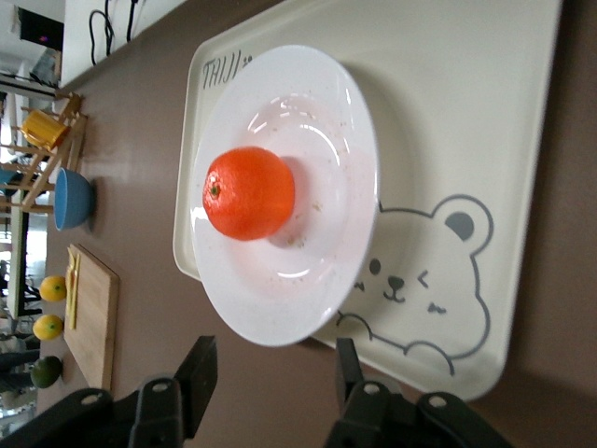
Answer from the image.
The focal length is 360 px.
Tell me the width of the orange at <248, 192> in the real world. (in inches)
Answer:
roughly 2.8 inches
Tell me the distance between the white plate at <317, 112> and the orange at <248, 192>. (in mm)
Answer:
About 78 millimetres apart.
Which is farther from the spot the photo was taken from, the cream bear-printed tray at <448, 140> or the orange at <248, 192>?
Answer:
The orange, I'd say.
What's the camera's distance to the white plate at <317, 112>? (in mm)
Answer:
265 millimetres from the camera.
